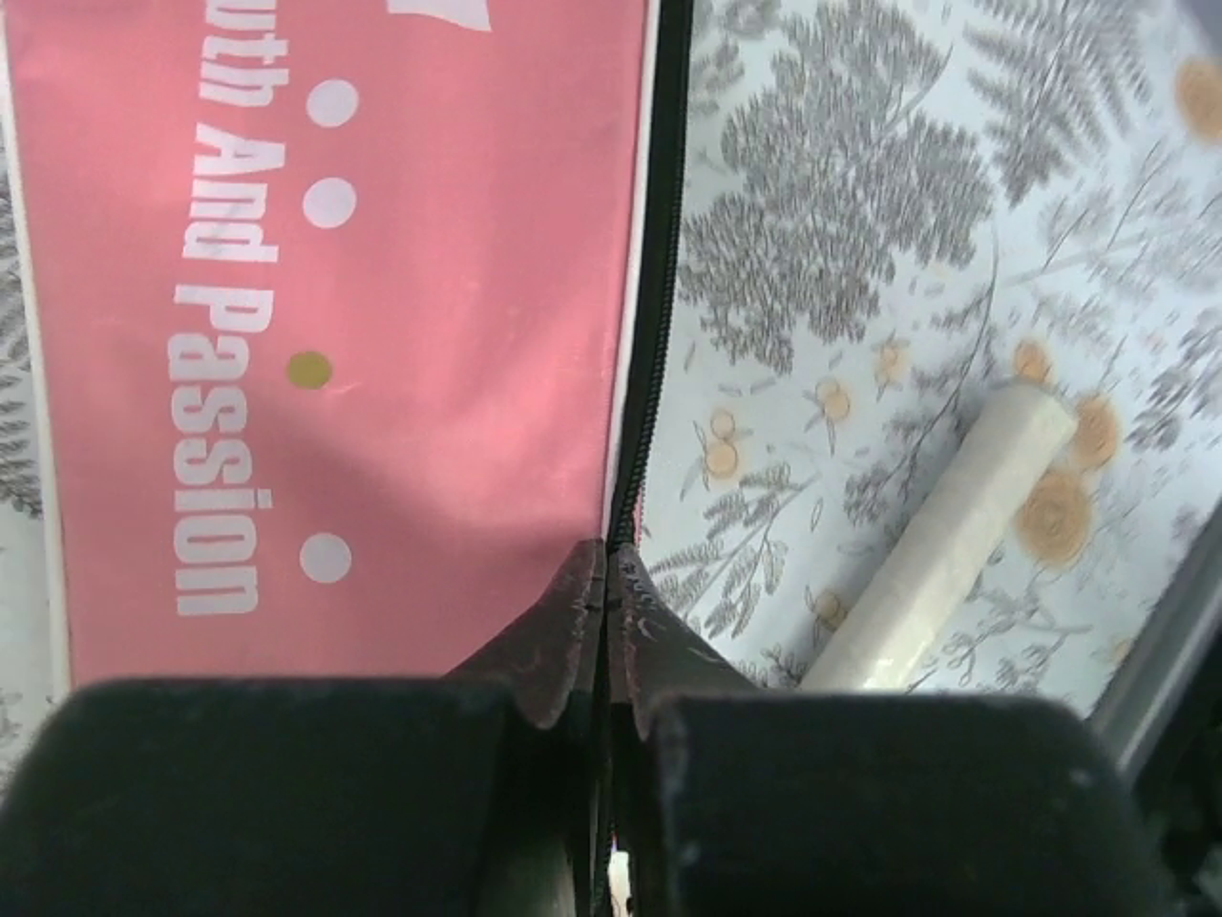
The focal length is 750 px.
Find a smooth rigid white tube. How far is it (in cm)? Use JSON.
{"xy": [909, 600], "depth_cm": 22.7}
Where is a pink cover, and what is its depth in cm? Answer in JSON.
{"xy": [329, 224], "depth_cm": 17.1}
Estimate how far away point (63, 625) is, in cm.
16.4
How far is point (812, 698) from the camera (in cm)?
3.3
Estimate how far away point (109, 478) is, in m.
0.162
